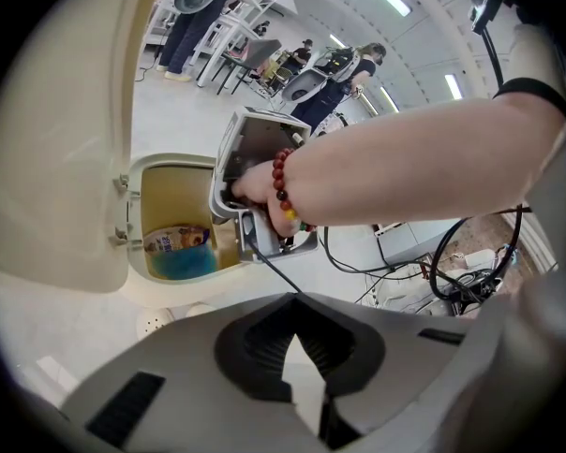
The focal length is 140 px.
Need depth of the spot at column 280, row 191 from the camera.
~112 mm
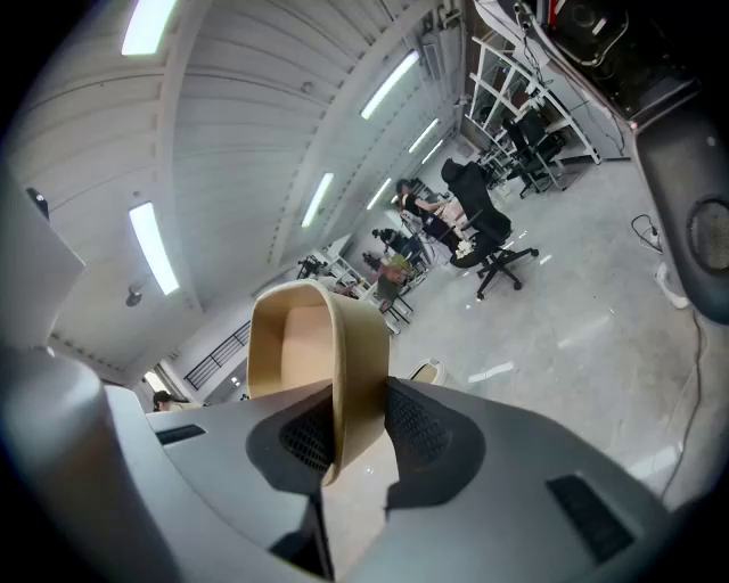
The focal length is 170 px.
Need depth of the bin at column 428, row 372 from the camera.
~860 mm
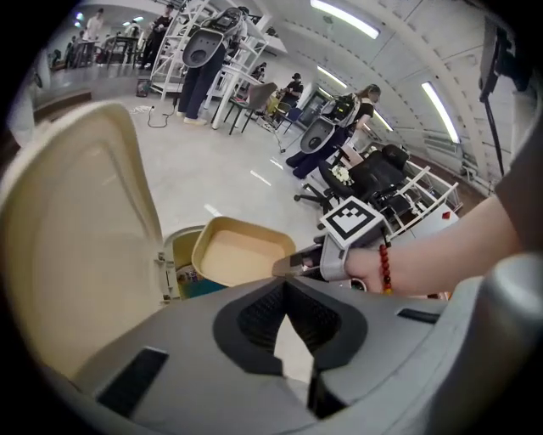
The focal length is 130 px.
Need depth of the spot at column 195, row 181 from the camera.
~740 mm
